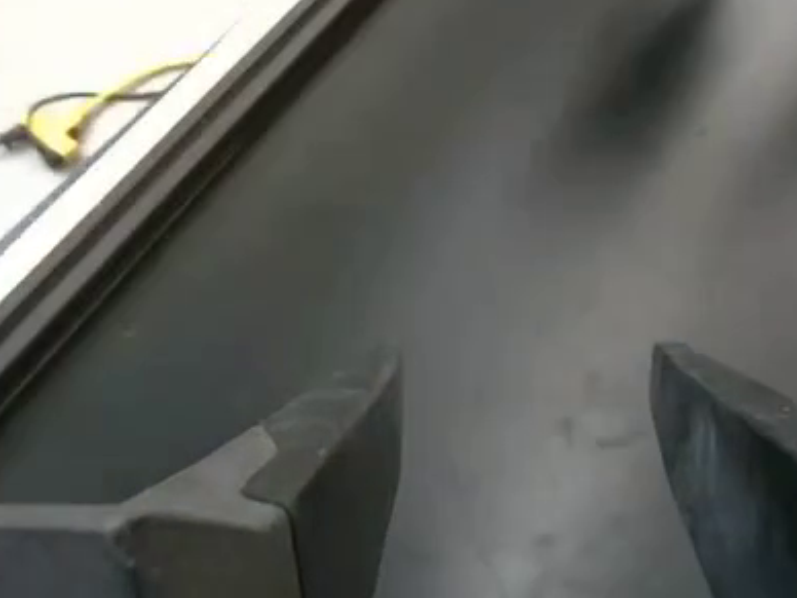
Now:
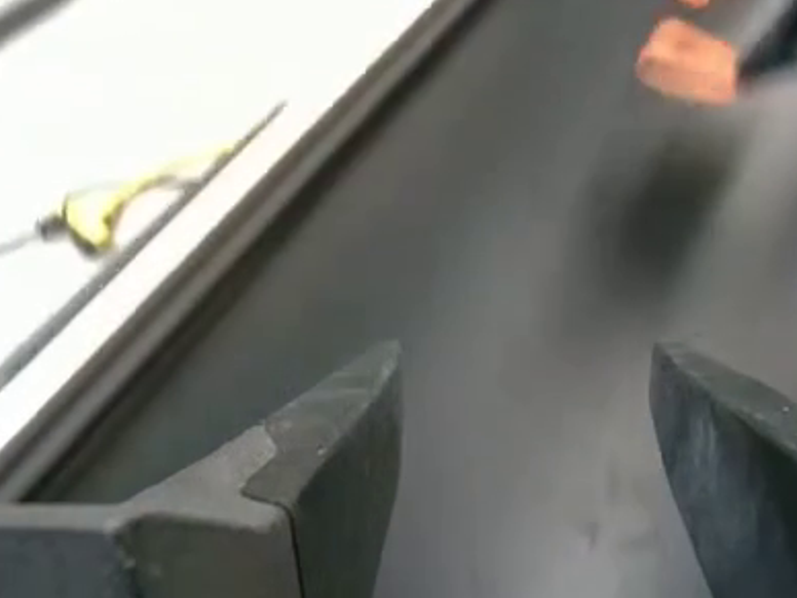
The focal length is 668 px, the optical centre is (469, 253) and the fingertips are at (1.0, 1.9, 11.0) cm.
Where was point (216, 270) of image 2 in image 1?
[164, 189]
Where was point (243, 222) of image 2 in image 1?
[189, 142]
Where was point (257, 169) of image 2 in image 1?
[204, 86]
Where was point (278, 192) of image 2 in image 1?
[229, 108]
